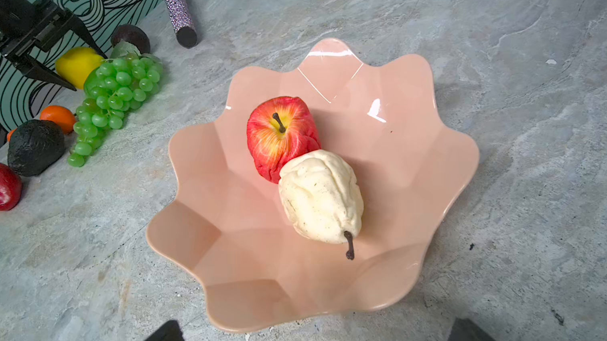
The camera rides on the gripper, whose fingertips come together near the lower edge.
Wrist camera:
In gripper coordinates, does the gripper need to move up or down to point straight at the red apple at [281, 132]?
Move up.
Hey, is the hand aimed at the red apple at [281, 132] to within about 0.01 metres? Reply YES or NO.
NO
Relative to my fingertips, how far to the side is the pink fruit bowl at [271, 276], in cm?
Roughly 3.1 centimetres to the left.
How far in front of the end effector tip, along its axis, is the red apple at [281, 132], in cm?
Estimated 15.2 centimetres.
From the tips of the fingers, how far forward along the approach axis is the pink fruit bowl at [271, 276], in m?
Approx. 0.089 metres.
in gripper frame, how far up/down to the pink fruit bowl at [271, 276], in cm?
Move the gripper 6.4 centimetres down.
